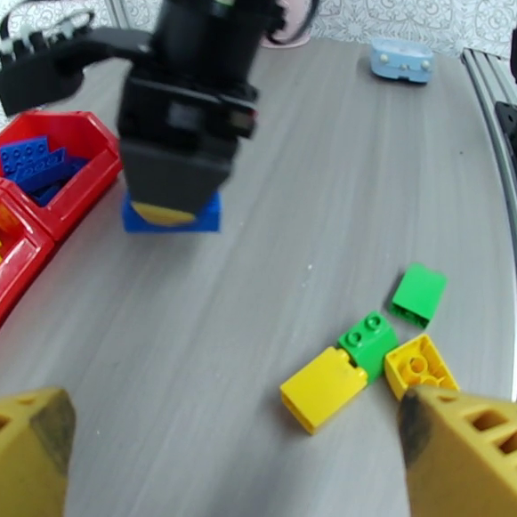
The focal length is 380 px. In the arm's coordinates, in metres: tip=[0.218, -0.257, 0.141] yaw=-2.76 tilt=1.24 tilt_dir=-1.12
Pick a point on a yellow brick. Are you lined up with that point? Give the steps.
Yellow brick: pixel (327, 383)
Where the gripper would land if lowered vertically: (271, 469)
Gap right in the image ≈ 0.035 m
Gap up in the image ≈ 0.042 m
Image right, in the arm's axes = (cos(yaw), sin(yaw)) = (cos(-2.76), sin(-2.76)) = (-0.928, -0.372)
Image up, in the arm's axes = (-sin(yaw), cos(yaw)) = (0.372, -0.928)
Move = gap right × image right + gap up × image up = 0.035 × (-0.928, -0.372) + 0.042 × (0.372, -0.928) = (-0.017, -0.052) m
Goal = tip + move = (0.218, -0.257) + (-0.017, -0.052) = (0.201, -0.309) m
Length of the move = √((-0.017)² + (-0.052)²) = 0.055 m
Lined up (within 0.02 m)? 0.055 ≥ 0.02, so no
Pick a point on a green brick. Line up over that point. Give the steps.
Green brick: pixel (370, 339)
Where the gripper would land if lowered vertically: (271, 469)
Gap right in the image ≈ 0.064 m
Gap up in the image ≈ 0.066 m
Image right, in the arm's axes = (cos(yaw), sin(yaw)) = (cos(-2.76), sin(-2.76)) = (-0.928, -0.372)
Image up, in the arm's axes = (-sin(yaw), cos(yaw)) = (0.372, -0.928)
Move = gap right × image right + gap up × image up = 0.064 × (-0.928, -0.372) + 0.066 × (0.372, -0.928) = (-0.035, -0.085) m
Goal = tip + move = (0.218, -0.257) + (-0.035, -0.085) = (0.183, -0.342) m
Length of the move = √((-0.035)² + (-0.085)²) = 0.092 m
Lined up before moving (within 0.02 m)? 0.092 ≥ 0.02, so no
